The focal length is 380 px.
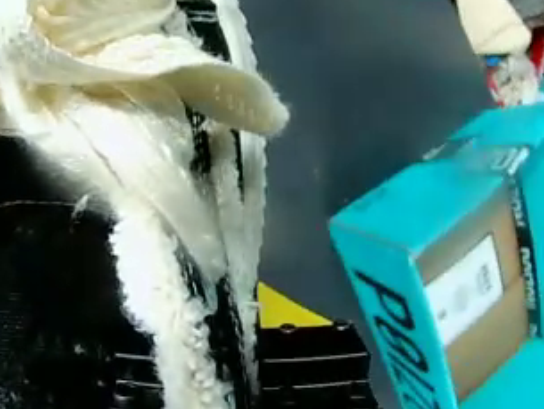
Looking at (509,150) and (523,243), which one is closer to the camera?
(509,150)

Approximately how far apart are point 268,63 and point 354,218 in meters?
0.179

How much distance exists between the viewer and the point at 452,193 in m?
0.292

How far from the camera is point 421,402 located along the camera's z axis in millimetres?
362

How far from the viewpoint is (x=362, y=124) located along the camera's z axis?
40.1 centimetres

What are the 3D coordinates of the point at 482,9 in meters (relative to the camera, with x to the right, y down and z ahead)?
(0.790, -0.674, 1.094)

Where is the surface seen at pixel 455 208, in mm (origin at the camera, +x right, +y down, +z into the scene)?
(141, 6, 266)

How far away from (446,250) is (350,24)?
0.991 feet

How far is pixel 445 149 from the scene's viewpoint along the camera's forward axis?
1.312 feet

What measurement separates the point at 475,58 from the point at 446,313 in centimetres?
34.6

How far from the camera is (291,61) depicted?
1.232ft

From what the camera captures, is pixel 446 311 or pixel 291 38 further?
pixel 446 311

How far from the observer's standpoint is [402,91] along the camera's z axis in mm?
410

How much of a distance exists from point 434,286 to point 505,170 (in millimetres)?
222

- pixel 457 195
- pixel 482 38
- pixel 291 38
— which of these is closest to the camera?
pixel 457 195

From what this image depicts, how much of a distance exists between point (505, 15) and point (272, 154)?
1.269 m

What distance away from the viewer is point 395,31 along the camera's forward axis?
402mm

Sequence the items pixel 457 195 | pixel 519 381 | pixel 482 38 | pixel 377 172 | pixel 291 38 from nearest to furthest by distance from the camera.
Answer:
1. pixel 457 195
2. pixel 291 38
3. pixel 377 172
4. pixel 519 381
5. pixel 482 38

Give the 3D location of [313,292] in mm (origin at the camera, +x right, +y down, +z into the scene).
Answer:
(45, 96, 407)

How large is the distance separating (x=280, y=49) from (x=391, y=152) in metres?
0.169

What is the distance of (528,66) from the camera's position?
119.5 centimetres

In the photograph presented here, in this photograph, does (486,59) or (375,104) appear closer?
(375,104)

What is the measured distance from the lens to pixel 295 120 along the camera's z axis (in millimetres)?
383
